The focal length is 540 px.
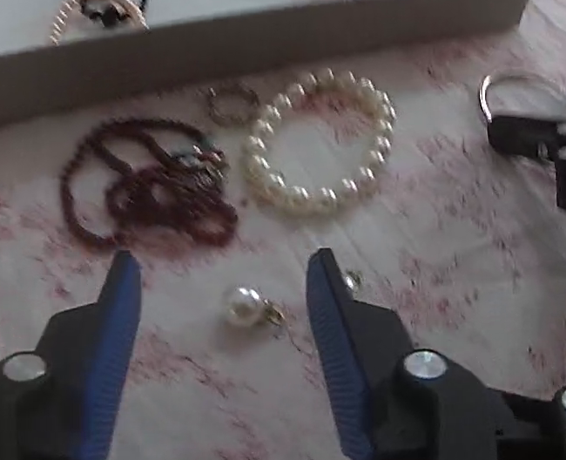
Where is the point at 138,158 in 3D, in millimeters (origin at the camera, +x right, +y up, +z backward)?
(-54, 26, -193)

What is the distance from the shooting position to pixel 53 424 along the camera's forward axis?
0.070 meters

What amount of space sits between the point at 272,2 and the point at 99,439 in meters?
0.246

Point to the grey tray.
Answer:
[228, 56]

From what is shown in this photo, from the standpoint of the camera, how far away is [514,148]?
0.685 ft

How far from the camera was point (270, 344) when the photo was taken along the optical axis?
0.519 feet

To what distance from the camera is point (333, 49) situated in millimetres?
237

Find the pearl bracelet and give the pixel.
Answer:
(320, 147)

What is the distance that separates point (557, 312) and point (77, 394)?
0.542 ft

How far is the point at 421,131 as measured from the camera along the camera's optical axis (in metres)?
0.222

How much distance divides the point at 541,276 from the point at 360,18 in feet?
0.445

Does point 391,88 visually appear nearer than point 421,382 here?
No

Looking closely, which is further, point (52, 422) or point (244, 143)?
point (244, 143)

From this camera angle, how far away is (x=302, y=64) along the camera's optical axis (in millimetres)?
236

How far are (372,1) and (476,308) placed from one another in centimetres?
13.9

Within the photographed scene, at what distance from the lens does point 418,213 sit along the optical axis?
19.5 centimetres

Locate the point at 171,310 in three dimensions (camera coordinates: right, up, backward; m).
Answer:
(-0.033, -0.025, -0.160)

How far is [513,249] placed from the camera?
19.0 centimetres

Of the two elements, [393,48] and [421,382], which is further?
[393,48]
